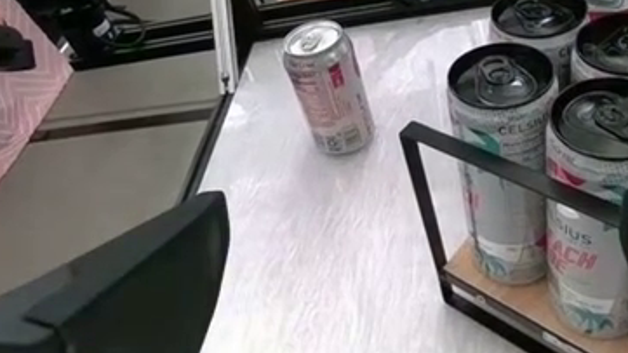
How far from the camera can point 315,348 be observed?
0.438m

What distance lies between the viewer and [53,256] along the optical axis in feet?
5.908

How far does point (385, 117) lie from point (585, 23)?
0.315 m

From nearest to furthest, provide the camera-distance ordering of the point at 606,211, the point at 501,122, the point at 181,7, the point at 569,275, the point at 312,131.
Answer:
the point at 606,211 < the point at 501,122 < the point at 569,275 < the point at 312,131 < the point at 181,7

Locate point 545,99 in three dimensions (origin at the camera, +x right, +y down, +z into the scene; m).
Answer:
(0.112, -0.037, 0.261)

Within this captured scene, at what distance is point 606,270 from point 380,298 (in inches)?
8.03

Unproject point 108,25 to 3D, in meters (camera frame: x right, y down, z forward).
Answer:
(-0.309, -0.232, 0.875)

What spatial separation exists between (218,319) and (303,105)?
20.3 centimetres

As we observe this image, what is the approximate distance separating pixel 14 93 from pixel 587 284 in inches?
92.03

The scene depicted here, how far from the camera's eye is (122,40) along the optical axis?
88.4 centimetres

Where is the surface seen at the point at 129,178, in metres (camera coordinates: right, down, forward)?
(-0.605, 0.000, 1.955)

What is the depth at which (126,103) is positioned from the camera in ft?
7.585

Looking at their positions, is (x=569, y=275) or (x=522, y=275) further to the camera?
(x=522, y=275)

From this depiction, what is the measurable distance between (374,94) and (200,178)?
209mm

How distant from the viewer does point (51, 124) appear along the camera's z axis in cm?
236.0

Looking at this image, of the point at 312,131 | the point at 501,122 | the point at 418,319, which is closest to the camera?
the point at 501,122

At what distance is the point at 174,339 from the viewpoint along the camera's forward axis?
0.301ft

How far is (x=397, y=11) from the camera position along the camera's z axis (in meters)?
0.713

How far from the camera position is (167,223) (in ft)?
0.309

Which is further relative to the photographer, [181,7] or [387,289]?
[181,7]

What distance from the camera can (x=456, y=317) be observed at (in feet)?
1.374

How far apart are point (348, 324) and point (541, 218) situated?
0.185m

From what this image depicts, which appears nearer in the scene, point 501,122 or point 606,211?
point 606,211
